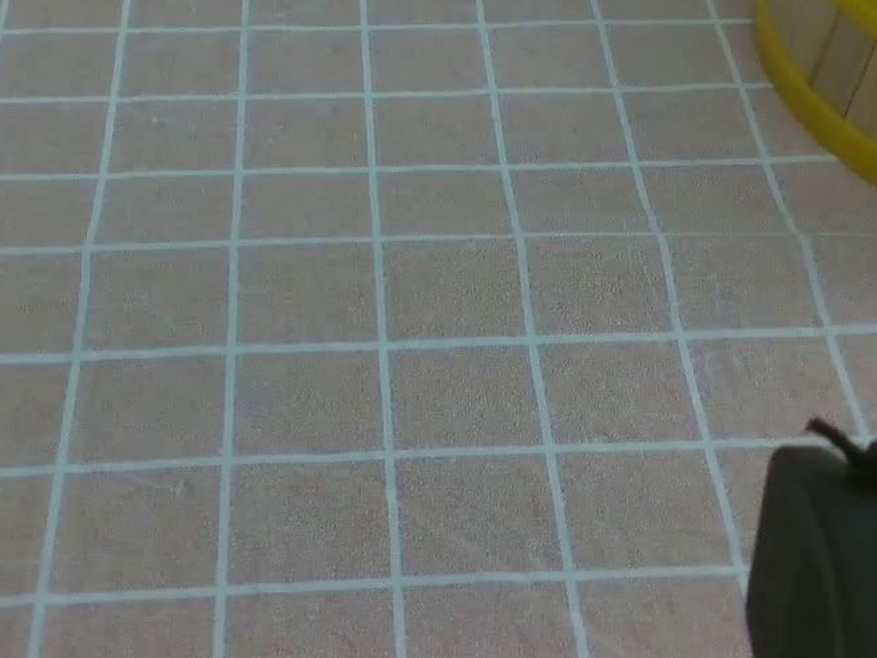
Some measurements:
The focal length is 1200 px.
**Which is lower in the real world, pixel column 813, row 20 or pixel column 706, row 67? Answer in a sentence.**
Pixel column 706, row 67 is lower.

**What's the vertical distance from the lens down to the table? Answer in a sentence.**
The camera is at 12.3 in.

